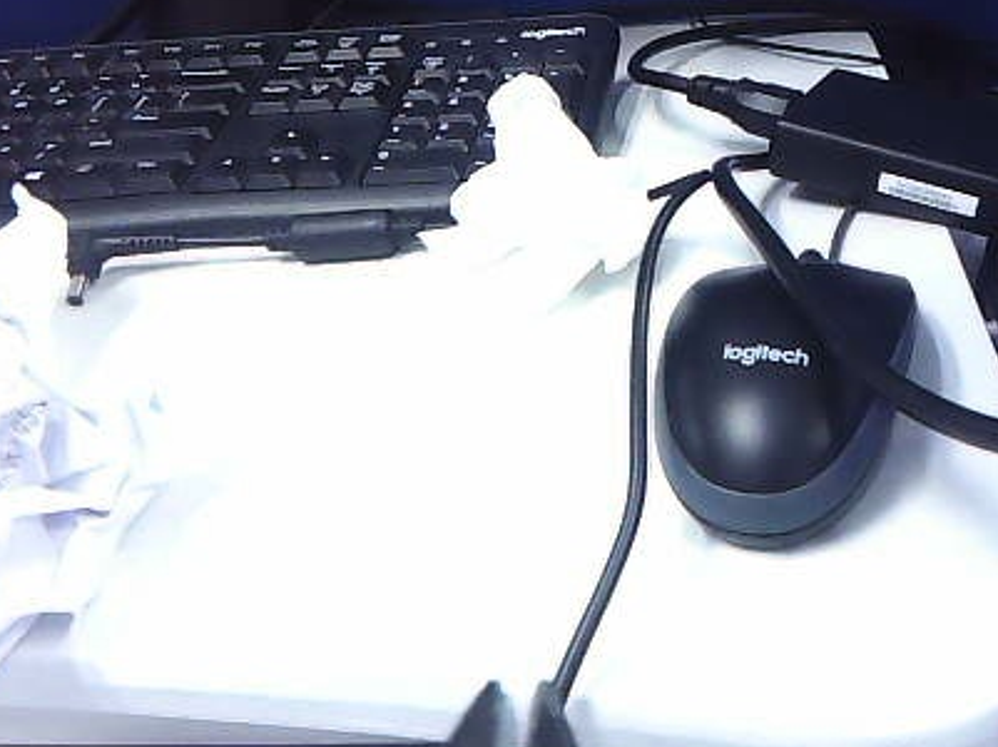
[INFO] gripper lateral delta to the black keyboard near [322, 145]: 0.114 m left.
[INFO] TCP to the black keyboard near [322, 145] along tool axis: 0.331 m.
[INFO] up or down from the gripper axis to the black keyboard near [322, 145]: Down.
